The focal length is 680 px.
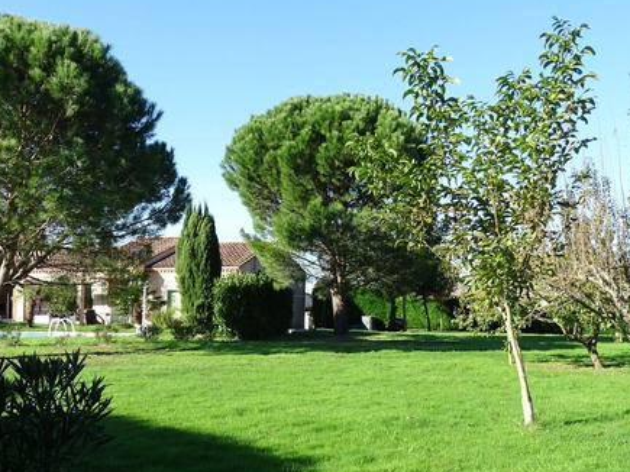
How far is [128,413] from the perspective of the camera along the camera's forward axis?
8.34m

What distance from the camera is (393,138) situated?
816 inches

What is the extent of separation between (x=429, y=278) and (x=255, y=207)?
705 cm

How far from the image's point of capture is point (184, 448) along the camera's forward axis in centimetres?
646

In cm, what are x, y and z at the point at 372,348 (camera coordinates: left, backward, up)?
(-168, -1952, -325)

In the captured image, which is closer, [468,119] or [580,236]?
[468,119]

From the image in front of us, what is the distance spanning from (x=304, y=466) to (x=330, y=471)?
269mm

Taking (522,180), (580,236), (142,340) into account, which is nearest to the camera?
(522,180)

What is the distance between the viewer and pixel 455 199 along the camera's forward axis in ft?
26.4

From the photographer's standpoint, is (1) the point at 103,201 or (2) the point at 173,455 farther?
(1) the point at 103,201

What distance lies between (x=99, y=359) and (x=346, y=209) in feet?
34.3

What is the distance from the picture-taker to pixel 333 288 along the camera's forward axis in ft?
81.1

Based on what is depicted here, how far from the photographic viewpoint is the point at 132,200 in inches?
684

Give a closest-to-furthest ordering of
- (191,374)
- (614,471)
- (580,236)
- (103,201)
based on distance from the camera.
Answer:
(614,471) < (580,236) < (191,374) < (103,201)

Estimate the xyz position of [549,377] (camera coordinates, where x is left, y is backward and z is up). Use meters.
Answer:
(-4.30, -12.33, -2.59)

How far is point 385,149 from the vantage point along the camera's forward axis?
7.99 meters

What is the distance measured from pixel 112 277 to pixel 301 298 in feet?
48.7

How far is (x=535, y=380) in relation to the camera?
11903 mm

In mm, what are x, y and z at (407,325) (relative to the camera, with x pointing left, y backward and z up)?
(-4573, -33325, -4395)

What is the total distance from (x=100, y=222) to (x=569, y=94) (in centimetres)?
1255

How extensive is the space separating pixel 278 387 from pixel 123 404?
2.63 metres

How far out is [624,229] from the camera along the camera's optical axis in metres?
10.3

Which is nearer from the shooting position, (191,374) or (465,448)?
(465,448)
